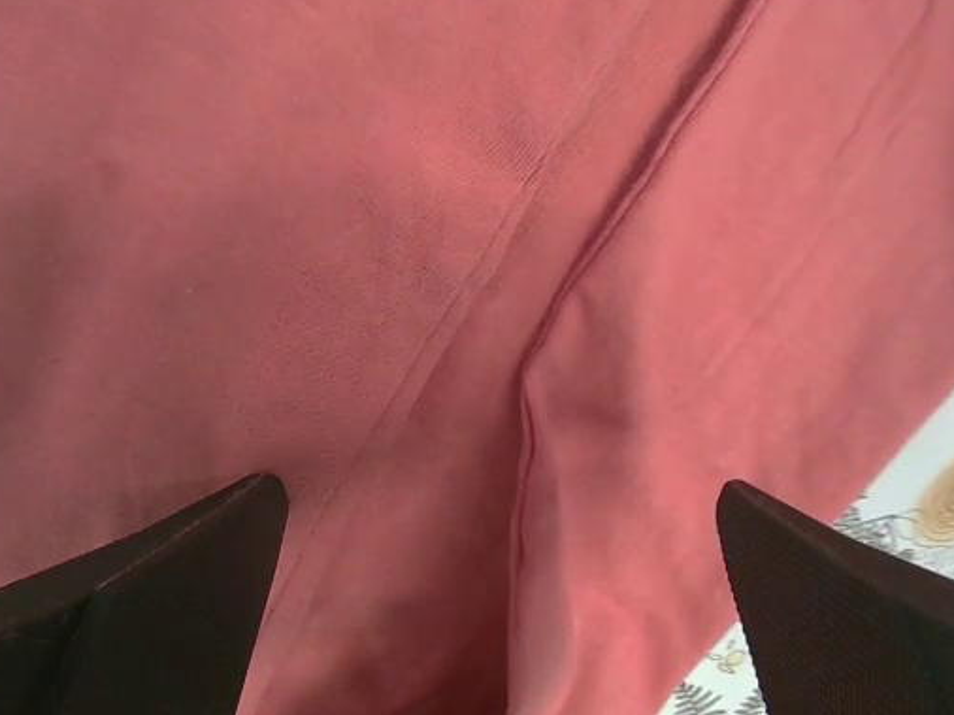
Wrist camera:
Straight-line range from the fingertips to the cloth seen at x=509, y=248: 0.049 m.
